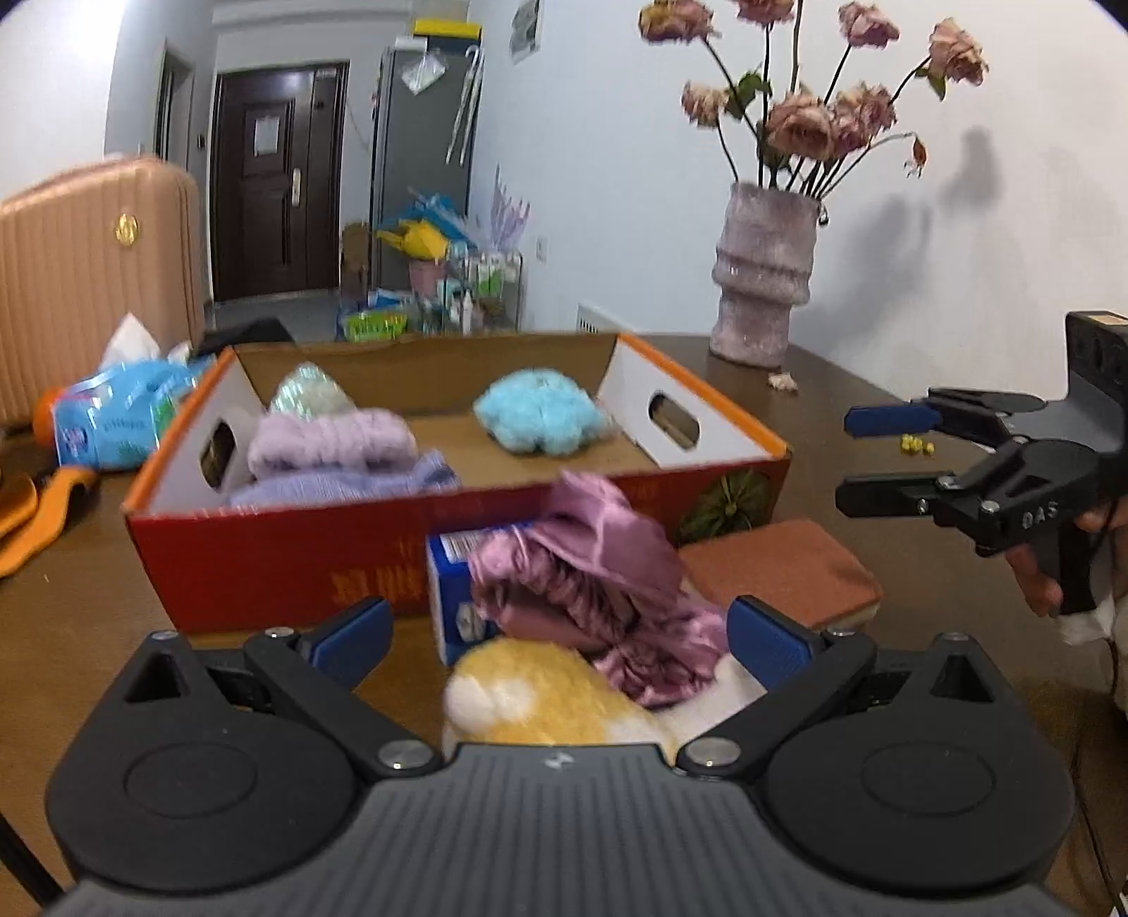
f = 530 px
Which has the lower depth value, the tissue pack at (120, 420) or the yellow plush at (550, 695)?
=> the yellow plush
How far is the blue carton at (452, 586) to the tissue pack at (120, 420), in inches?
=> 12.2 inches
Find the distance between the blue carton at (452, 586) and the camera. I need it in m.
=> 0.191 metres
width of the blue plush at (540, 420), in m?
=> 0.082 metres
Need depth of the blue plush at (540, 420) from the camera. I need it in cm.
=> 37.5 centimetres
